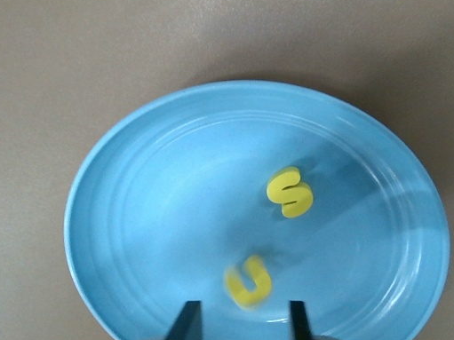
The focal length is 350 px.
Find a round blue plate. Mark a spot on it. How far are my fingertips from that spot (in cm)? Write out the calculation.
Where the fingertips would meet: pixel (244, 319), depth ≈ 16.4 cm
Round blue plate: pixel (139, 203), depth ≈ 18.2 cm
Ahead = object depth - fingertip depth = 18.2 - 16.4 = 1.8 cm
Right of the fingertips ≈ -5.7 cm
Down from the fingertips ≈ -5.5 cm
Distance = sqrt(ahead^2 + right^2 + down^2) = sqrt(1.8^2 + (-5.7)^2 + (-5.5)^2) = 8.1 cm
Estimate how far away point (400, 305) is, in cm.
19.0
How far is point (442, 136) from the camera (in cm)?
16.9
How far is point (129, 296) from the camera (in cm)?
20.2
